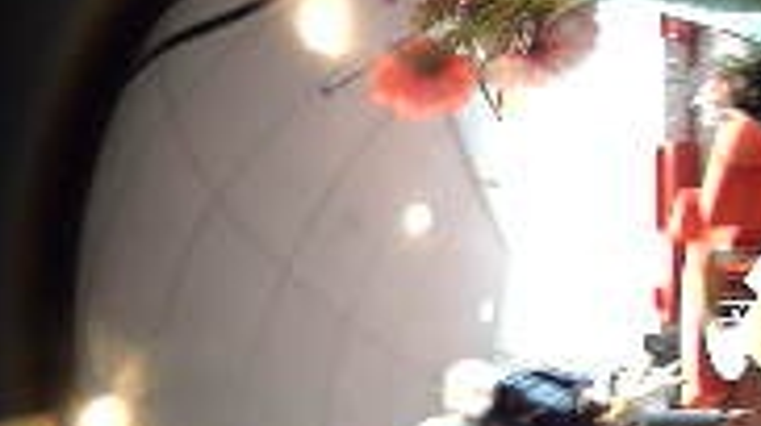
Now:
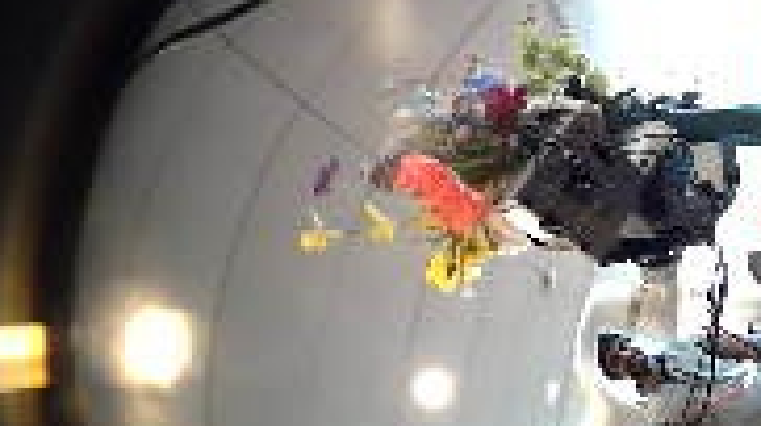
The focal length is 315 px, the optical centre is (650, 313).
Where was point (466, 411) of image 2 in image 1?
out of view
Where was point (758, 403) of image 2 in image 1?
out of view
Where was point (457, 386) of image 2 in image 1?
out of view
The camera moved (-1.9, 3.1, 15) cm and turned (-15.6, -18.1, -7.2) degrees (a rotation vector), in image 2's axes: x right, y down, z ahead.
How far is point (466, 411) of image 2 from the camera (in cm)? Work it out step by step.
Same point in image 1: out of view, so can't triangulate
Depth ≈ 222.4 cm
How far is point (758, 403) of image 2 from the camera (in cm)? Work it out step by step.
Same point in image 1: out of view, so can't triangulate
Depth ≈ 113.8 cm
